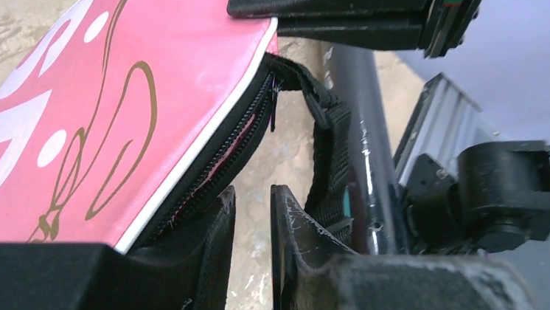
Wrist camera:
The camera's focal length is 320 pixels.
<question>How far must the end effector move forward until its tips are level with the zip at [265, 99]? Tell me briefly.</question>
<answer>Approximately 1.2 cm.</answer>
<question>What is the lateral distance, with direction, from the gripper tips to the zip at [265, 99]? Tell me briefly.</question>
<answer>0.4 cm right or so.</answer>
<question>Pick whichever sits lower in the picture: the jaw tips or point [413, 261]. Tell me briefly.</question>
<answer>In the picture, point [413, 261] appears lower than the jaw tips.</answer>
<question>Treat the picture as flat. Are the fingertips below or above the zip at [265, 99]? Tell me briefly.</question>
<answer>In the picture, the fingertips are below the zip at [265, 99].</answer>
